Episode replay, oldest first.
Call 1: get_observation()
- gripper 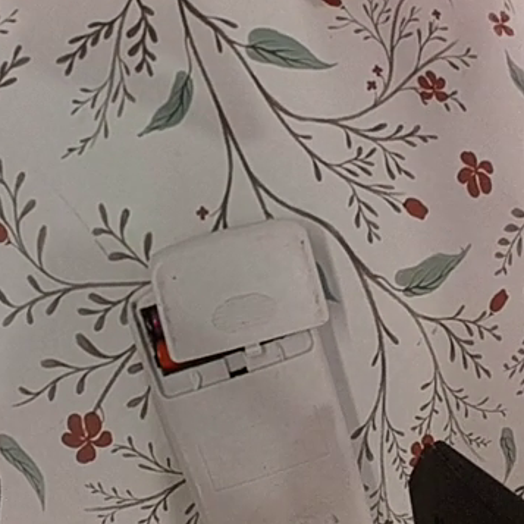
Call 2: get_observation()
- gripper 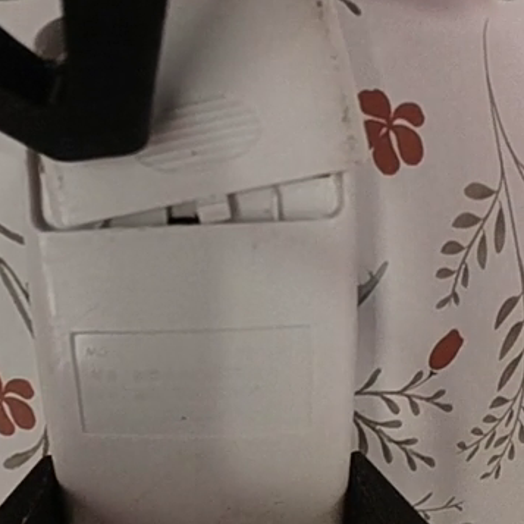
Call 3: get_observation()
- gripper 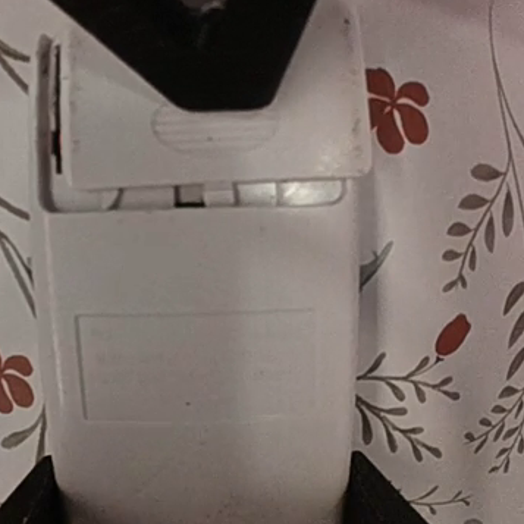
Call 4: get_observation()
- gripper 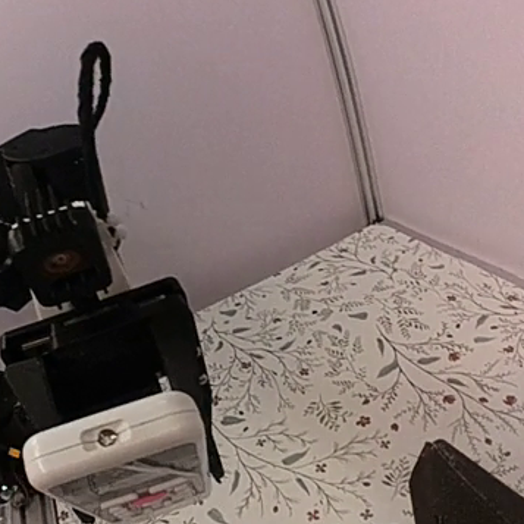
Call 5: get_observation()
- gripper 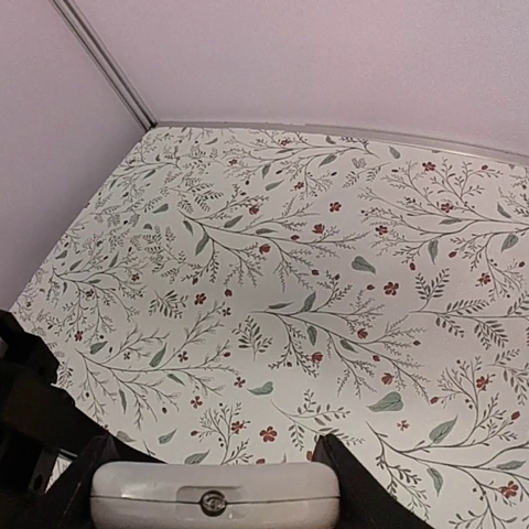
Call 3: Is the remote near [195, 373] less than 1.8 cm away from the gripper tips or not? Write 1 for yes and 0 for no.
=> 0
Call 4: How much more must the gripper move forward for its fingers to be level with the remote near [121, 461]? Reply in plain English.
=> 2.6 cm forward.
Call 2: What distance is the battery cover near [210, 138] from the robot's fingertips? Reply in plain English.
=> 6.8 cm from the fingertips.
